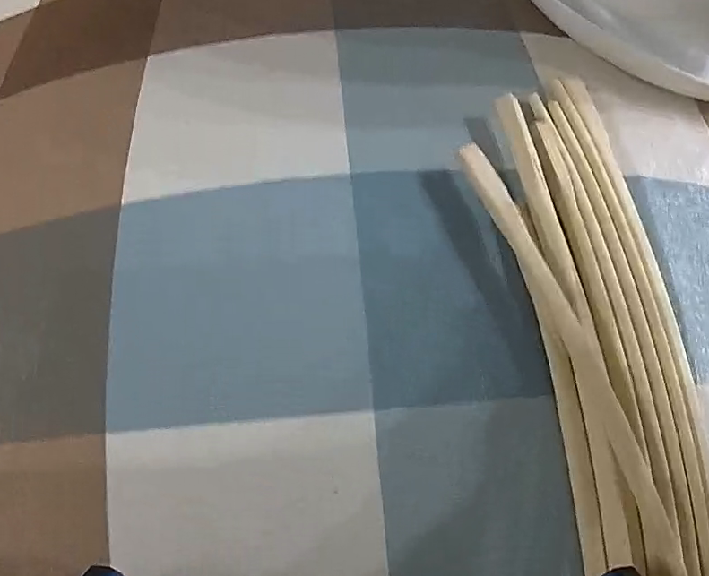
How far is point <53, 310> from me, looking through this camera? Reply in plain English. About 13.0cm from the camera.
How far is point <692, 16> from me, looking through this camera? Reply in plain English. About 13.0cm from the camera.
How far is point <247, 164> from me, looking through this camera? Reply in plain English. About 14.7cm from the camera.
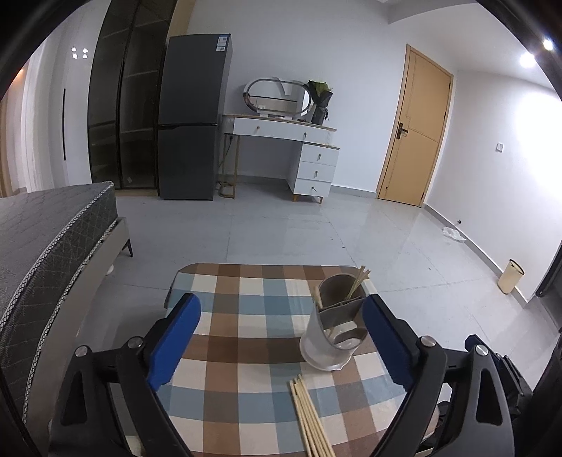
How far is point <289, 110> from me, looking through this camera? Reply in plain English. About 181.6cm from the camera.
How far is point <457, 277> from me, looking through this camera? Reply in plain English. About 132.6cm from the camera.
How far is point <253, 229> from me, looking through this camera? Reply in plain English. About 147.1cm from the camera.
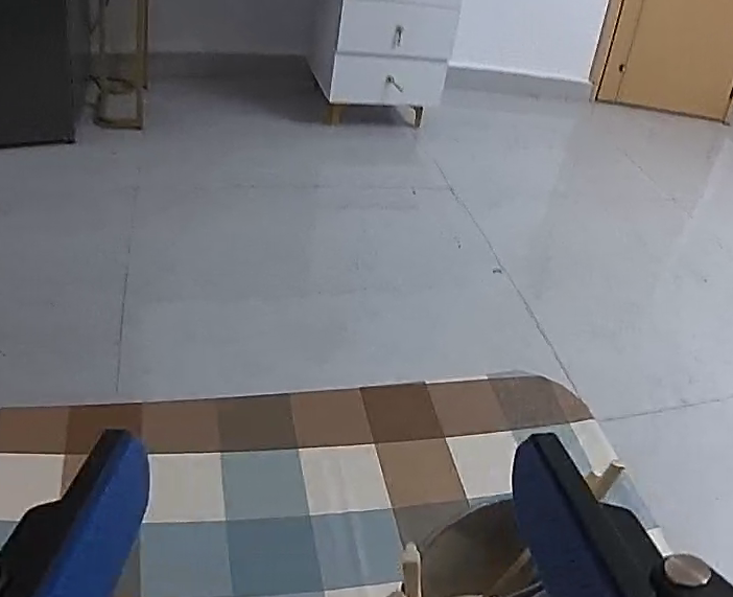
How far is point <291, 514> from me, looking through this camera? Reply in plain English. About 45.3cm from the camera.
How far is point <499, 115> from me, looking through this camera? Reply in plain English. About 211.6cm from the camera.
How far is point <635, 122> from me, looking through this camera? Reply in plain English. About 236.6cm from the camera.
